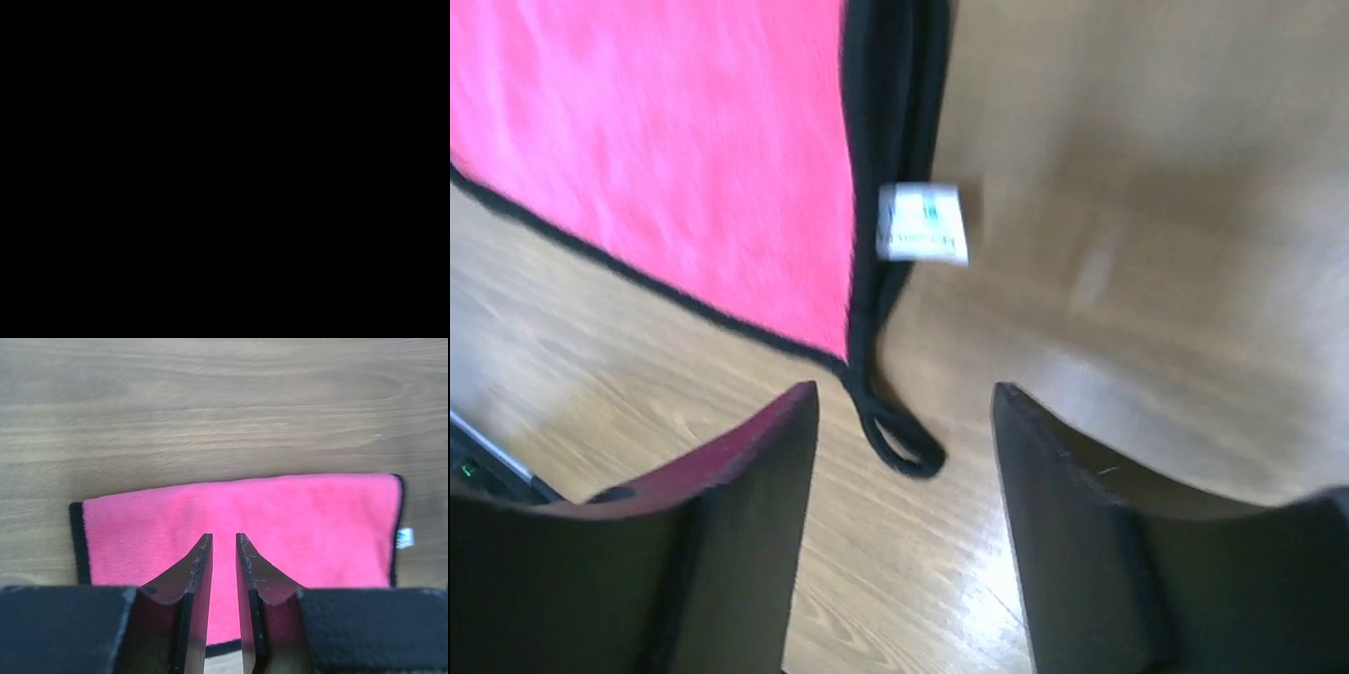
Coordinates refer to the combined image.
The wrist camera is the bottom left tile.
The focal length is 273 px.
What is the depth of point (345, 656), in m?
0.028
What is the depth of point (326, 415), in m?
0.273
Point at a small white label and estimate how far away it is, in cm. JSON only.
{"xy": [404, 538], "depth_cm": 29.6}
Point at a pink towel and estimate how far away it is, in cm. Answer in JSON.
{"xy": [280, 527], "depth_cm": 25.0}
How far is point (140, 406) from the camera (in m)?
0.221
